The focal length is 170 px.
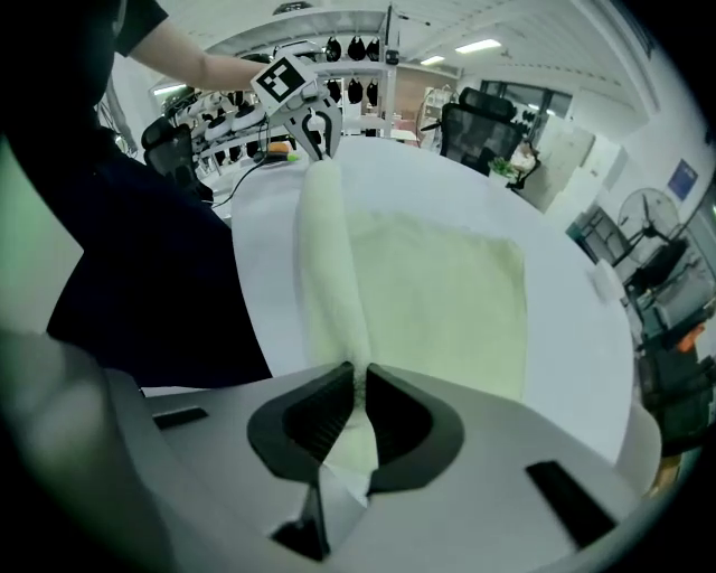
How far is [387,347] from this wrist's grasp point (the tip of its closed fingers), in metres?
0.051

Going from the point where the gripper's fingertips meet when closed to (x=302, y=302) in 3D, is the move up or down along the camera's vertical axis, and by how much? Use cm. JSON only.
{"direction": "up", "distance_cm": 3.1}

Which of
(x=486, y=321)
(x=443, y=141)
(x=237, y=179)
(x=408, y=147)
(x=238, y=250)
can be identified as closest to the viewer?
(x=486, y=321)

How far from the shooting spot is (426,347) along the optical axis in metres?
0.144

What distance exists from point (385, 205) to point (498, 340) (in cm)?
25.7

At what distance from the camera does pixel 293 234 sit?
0.771 ft

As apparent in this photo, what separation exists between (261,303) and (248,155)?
2143 millimetres

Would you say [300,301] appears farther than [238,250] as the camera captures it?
No

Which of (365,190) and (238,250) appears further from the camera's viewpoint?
(365,190)

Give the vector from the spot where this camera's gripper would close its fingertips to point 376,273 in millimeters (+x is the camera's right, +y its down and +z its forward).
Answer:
(26, -63, 86)

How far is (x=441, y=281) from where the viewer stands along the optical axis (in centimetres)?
18.5

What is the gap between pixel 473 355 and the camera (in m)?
0.137

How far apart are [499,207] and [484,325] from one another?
319 mm

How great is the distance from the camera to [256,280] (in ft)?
0.626

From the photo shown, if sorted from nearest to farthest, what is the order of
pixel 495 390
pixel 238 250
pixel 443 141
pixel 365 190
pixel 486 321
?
pixel 495 390, pixel 486 321, pixel 238 250, pixel 365 190, pixel 443 141

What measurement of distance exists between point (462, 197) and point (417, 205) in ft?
0.427

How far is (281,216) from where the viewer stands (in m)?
0.263

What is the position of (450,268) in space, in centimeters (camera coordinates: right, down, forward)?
(11.3, -1.8, 19.6)

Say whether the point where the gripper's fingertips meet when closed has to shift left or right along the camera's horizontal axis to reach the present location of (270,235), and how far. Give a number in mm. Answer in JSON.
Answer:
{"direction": "left", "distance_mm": 131}

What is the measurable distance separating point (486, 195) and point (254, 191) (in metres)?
0.554

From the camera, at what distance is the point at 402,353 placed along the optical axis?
14.3cm

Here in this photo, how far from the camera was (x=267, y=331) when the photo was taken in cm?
15.5

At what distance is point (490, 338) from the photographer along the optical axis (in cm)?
14.4

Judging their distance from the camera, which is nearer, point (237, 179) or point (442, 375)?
point (442, 375)

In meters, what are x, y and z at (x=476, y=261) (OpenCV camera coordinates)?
(0.159, -0.029, 0.204)

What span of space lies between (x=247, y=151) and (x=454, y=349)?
7.516 ft

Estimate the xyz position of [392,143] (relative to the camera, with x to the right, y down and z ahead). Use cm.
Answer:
(12.8, -55.2, 55.4)
